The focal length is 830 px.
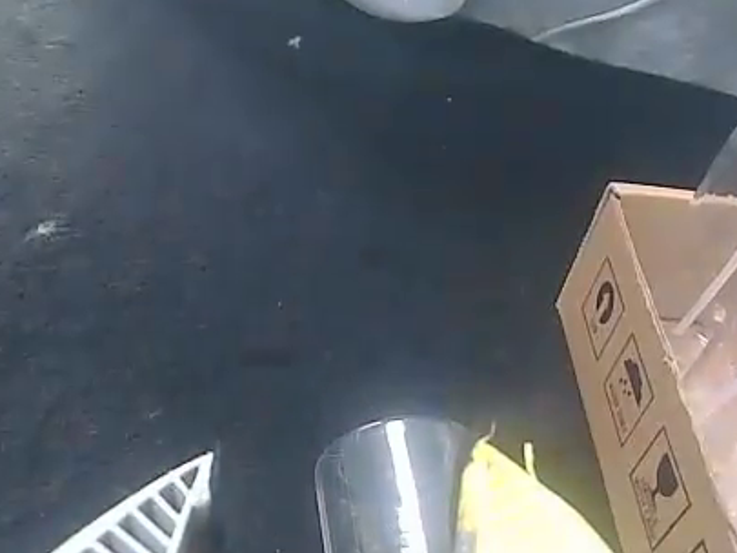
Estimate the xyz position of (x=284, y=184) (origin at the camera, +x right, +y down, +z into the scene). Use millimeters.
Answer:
(-32, -35, 316)

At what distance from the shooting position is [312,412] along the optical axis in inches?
9.58

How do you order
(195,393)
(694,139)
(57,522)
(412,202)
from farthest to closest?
1. (694,139)
2. (412,202)
3. (195,393)
4. (57,522)

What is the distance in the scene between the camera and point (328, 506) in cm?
21.2

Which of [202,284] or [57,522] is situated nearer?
[57,522]

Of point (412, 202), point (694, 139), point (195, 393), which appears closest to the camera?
point (195, 393)

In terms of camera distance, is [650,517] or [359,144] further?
[359,144]

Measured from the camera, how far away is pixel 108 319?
0.25 metres

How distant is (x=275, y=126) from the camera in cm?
34.1

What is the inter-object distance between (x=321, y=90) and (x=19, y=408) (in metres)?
0.20

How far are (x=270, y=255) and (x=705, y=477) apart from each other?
0.511ft

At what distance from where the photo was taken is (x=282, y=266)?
0.933 ft

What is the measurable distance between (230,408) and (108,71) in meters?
0.18

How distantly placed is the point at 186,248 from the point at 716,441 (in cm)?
18.1

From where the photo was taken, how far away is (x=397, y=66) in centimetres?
39.1

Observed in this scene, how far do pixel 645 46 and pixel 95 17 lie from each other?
26.0 cm

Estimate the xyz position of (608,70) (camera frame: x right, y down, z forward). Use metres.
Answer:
(0.117, -0.101, 0.424)

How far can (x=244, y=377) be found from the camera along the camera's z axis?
0.814ft

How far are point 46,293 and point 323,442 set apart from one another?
10.1 cm

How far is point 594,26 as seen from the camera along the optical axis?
416 millimetres

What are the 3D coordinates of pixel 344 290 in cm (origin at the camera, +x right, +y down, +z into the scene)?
(-0.8, 0.5, 28.2)

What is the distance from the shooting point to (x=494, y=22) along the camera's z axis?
1.395 feet

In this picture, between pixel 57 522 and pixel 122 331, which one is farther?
pixel 122 331
